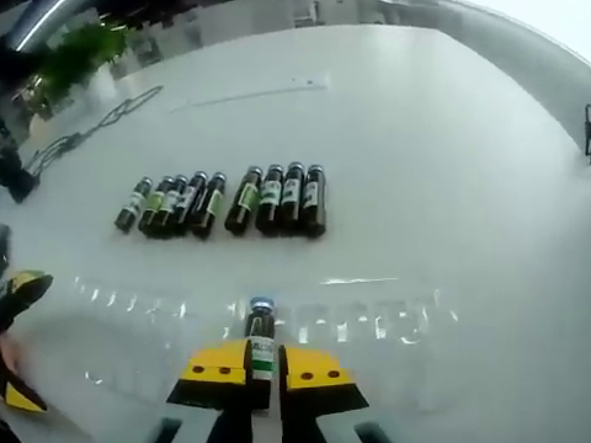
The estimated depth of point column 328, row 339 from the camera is 147 mm.
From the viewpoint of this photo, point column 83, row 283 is 196 mm away.
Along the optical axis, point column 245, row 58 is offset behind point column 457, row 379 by 441 mm.
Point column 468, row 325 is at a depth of 133 mm.
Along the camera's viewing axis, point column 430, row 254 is 172 mm out.
